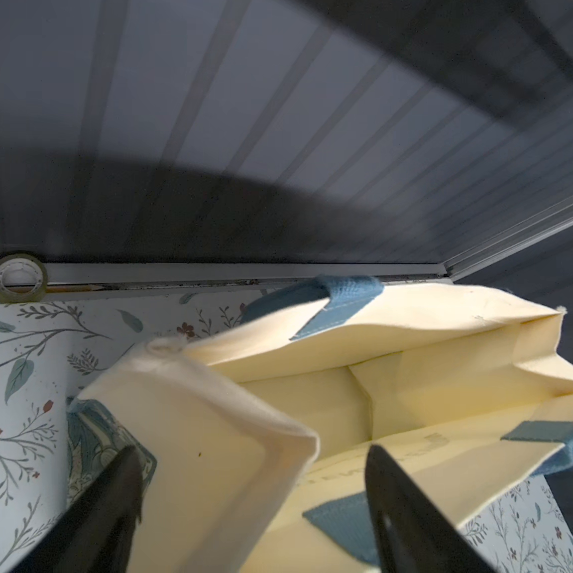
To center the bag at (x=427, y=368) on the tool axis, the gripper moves 17.2 centimeters to the right and 14.2 centimeters down.
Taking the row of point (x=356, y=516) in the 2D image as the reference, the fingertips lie above it.
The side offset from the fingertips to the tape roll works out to 21.0 centimeters to the left.
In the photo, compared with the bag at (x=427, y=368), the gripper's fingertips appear lower.
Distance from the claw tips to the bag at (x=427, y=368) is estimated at 29.5 centimeters.
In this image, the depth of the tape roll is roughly 30.5 centimeters.
